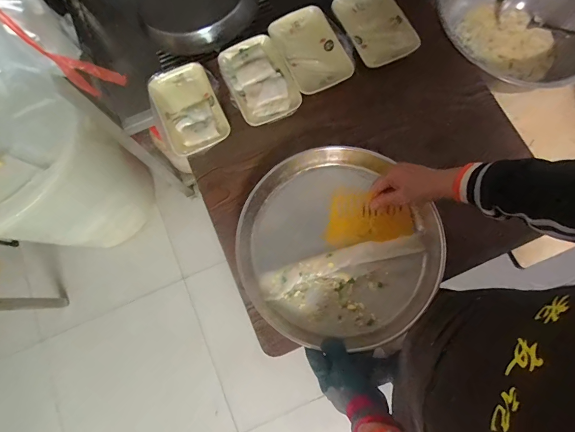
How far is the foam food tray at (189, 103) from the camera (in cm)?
67.5
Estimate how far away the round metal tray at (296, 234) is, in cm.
59.0
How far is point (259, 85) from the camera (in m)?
0.65
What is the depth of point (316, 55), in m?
0.68
